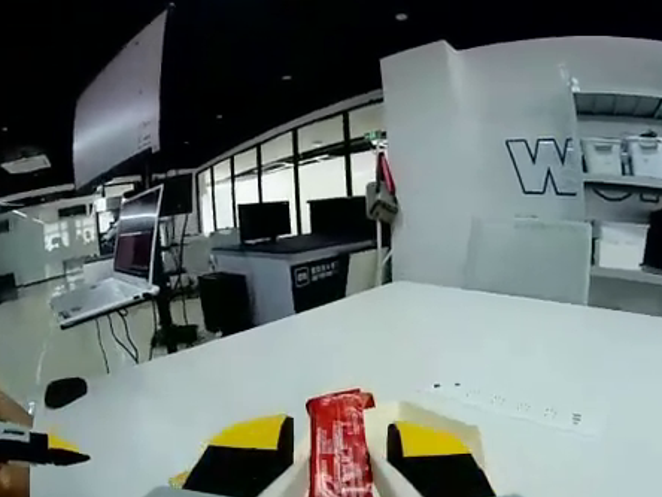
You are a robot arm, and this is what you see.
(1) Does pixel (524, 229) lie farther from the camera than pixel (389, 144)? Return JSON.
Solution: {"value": false}
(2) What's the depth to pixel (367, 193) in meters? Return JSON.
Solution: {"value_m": 2.74}
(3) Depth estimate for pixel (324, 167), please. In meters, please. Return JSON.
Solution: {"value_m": 4.15}
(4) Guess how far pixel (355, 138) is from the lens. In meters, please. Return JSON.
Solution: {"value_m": 3.78}
